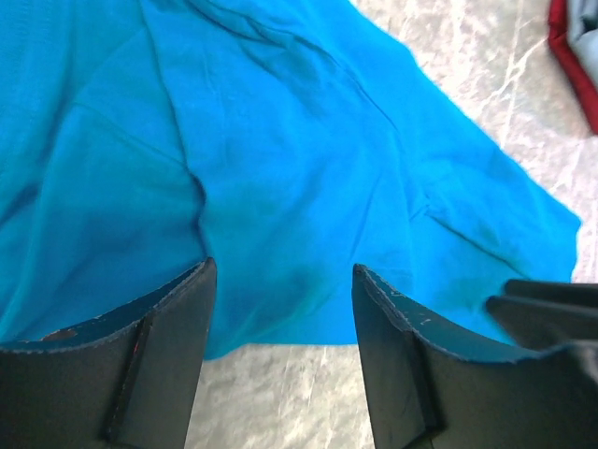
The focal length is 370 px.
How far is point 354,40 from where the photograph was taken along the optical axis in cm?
21.3

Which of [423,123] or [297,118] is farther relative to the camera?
[423,123]

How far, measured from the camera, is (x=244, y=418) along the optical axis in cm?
19.8

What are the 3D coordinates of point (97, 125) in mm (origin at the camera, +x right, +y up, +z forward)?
(-74, 37, 134)

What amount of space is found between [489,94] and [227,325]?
33.2 centimetres

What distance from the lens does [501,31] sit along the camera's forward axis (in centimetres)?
36.2

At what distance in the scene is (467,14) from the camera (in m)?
0.320

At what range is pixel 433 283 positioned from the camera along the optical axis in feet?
0.989

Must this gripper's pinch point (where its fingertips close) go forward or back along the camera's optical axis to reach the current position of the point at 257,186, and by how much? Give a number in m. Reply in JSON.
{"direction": "forward", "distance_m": 0.025}

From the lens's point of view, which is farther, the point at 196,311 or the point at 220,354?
the point at 220,354

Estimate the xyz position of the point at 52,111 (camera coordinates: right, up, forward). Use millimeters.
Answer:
(-85, 40, 126)

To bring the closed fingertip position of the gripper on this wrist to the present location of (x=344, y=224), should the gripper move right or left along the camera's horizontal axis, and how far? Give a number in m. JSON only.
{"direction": "right", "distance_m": 0.033}

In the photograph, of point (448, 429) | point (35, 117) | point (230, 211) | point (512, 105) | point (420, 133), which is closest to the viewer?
point (448, 429)

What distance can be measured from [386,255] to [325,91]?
10.6 centimetres

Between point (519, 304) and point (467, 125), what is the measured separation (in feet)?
0.488

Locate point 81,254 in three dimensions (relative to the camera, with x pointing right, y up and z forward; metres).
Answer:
(-0.080, -0.010, 0.134)

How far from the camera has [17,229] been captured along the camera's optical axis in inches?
4.81

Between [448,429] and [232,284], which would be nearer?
[448,429]

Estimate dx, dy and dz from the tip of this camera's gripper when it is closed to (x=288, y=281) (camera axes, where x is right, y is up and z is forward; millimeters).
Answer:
(1, -11, 43)

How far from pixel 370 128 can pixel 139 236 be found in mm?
144

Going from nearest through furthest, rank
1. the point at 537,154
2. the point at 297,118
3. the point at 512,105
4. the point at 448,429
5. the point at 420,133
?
the point at 448,429
the point at 297,118
the point at 420,133
the point at 512,105
the point at 537,154

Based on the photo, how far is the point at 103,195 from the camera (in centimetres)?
13.6

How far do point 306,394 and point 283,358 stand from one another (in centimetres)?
3.3

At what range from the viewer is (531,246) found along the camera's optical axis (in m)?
0.404

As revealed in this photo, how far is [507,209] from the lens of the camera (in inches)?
14.62

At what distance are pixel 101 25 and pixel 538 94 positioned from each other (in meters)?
0.471

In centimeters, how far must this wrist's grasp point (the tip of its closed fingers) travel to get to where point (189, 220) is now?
4.7
